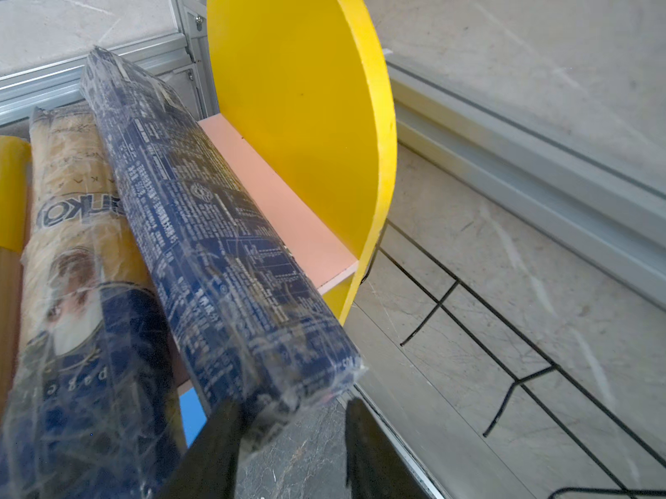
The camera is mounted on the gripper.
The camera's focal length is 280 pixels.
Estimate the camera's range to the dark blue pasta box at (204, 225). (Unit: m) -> ~0.12 m
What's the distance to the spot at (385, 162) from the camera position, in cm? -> ~14 cm
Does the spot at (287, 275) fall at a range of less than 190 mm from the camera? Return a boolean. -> true
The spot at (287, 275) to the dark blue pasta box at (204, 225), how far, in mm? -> ~43 mm
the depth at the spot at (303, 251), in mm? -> ~187 mm
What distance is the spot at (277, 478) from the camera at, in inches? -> ~17 in
